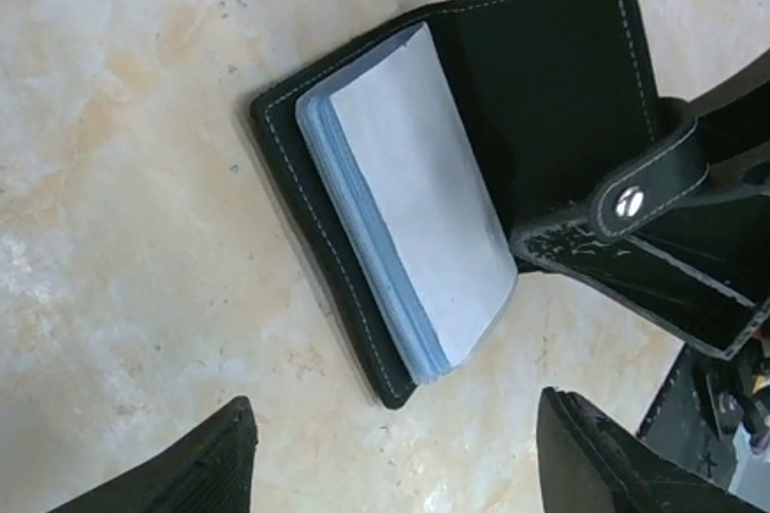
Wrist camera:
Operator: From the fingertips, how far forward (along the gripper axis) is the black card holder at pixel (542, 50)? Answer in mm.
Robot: 134 mm ahead.
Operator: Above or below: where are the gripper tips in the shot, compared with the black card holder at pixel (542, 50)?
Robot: The gripper tips appear below the black card holder at pixel (542, 50) in the shot.
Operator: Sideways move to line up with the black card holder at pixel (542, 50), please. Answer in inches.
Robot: Roughly 1.6 in to the right for the black card holder at pixel (542, 50).
